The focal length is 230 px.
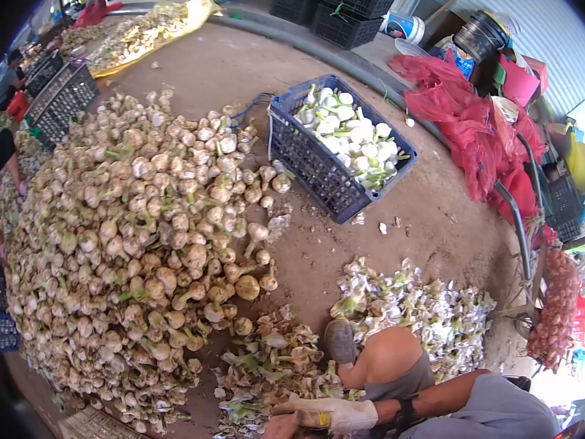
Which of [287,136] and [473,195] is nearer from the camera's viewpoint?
[287,136]

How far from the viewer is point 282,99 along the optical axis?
0.63 meters

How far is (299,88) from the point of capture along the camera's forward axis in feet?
2.10

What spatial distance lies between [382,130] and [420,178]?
435mm

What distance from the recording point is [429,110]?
922mm

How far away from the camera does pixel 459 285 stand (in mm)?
799

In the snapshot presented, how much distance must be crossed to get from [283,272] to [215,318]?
26.8 cm

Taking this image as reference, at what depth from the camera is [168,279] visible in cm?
51.1

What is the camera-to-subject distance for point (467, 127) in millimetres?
827

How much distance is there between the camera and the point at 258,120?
0.88m

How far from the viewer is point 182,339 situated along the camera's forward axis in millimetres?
529

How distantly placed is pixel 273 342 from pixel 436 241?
0.80 metres

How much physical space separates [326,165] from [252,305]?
48.6 cm

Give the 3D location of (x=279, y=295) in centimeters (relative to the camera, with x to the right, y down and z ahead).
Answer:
(-4.3, 24.2, 69.4)

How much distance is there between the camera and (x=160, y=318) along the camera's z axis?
1.594ft

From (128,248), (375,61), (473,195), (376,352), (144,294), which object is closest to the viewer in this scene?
(376,352)

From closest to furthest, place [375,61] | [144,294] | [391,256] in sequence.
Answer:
[144,294], [391,256], [375,61]

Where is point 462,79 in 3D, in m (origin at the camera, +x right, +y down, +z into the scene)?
(1.210, -1.038, 1.034)

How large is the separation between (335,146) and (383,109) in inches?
27.61

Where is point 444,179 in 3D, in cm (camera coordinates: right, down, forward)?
(79.2, -21.6, 97.3)

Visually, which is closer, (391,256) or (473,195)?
(391,256)

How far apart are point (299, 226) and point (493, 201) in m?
1.22

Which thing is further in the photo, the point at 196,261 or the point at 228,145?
the point at 228,145
